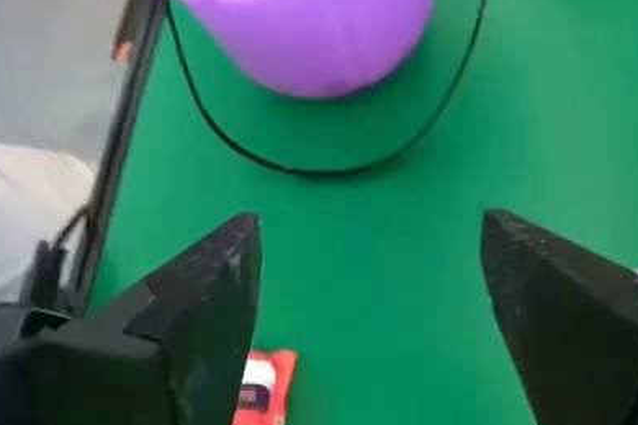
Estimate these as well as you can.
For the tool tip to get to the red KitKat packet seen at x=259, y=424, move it 4.0 centimetres to the left, 16.8 centimetres down and 10.7 centimetres forward.
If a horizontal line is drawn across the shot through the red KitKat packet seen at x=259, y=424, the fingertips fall above it.
